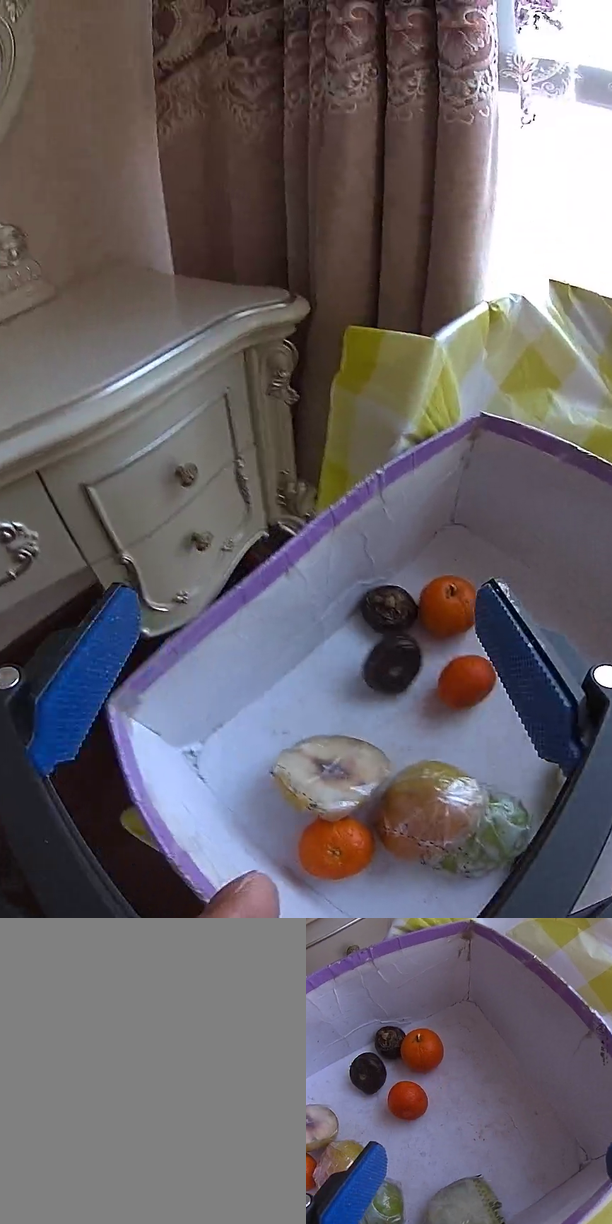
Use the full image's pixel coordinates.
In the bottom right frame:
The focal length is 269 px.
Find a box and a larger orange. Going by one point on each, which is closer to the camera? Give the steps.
Box: pixel (428, 934), depth ≈ 22.2 cm
Larger orange: pixel (422, 1049), depth ≈ 25.4 cm
Comparison: 22.2 < 25.4
Closer: box
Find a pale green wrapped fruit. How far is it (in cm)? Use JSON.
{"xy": [463, 1218], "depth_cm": 17.7}
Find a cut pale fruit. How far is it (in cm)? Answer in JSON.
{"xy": [309, 1127], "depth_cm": 20.9}
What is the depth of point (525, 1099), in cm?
27.2
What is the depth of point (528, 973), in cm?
22.0
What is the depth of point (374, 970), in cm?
22.4
